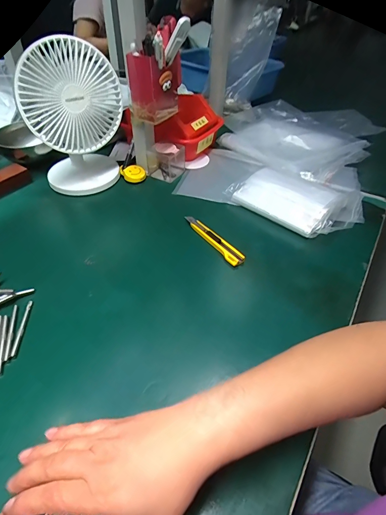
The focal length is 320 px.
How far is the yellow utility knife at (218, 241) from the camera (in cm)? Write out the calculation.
Edges: (184, 217), (243, 263)
Physical size across the line of sight ~ 11.8 cm
Size in the image = sqrt((243 - 184)**2 + (263 - 217)**2) = 75 px
Distance = focal length * physical size / size in the image = 320 * 11.8 / 75 = 50.3 cm
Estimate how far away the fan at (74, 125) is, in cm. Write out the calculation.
Edges: (42, 37), (105, 190)
Physical size across the line of sight ~ 30.1 cm
Size in the image = sqrt((105 - 42)**2 + (190 - 37)**2) = 165 px
Distance = focal length * physical size / size in the image = 320 * 30.1 / 165 = 58.4 cm
